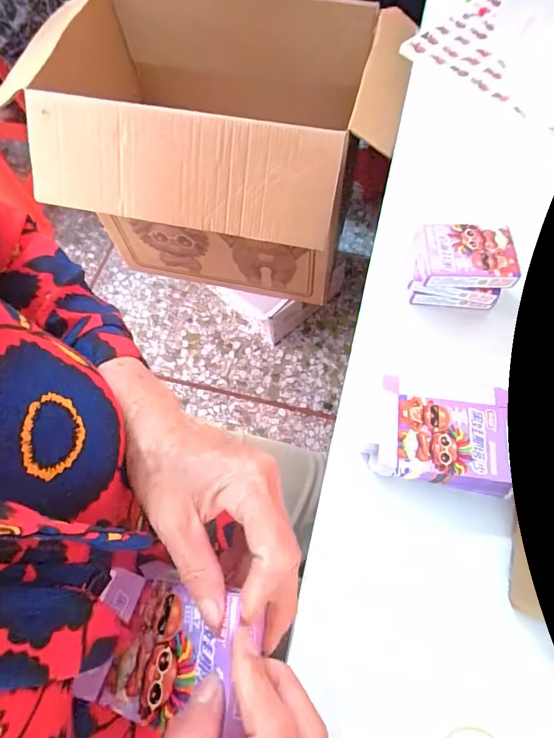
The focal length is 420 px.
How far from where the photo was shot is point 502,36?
60.0 centimetres

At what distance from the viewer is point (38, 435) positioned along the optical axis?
18.3 cm

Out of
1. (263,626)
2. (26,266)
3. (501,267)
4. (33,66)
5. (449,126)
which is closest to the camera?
(263,626)

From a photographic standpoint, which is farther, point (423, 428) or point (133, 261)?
point (133, 261)

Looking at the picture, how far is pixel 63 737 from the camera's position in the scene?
0.594 feet

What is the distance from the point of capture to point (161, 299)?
122.1 centimetres

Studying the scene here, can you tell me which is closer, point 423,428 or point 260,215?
point 423,428

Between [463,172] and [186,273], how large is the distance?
25.84 inches

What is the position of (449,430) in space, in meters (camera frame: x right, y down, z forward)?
(0.149, 0.053, 0.366)

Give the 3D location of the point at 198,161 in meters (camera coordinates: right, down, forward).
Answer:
(-0.122, -0.323, 0.663)

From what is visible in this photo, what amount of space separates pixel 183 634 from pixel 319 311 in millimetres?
1043

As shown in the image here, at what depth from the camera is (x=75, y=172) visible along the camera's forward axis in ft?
2.30

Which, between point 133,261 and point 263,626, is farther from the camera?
point 133,261

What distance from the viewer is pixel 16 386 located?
178mm

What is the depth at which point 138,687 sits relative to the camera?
8.93 inches

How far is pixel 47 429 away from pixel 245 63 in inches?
37.05

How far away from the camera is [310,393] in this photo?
1109mm

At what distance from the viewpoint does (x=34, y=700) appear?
171 mm

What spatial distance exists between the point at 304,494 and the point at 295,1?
2.643ft

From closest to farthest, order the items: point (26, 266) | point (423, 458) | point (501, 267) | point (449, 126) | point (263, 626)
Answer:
point (263, 626) → point (26, 266) → point (423, 458) → point (501, 267) → point (449, 126)

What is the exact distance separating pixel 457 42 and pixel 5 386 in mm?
778

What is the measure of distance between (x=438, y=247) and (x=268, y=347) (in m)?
0.77

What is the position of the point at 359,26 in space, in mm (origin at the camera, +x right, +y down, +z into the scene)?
(145, -604, 750)
